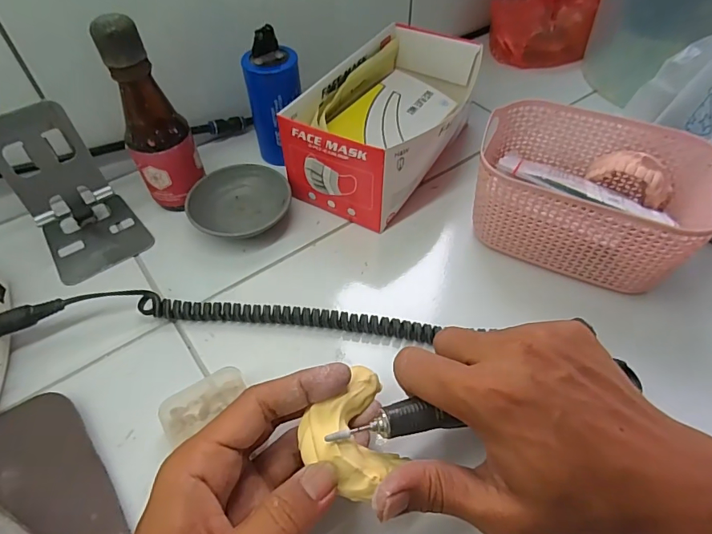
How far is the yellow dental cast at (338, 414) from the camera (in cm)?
24.1
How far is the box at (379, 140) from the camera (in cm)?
43.4
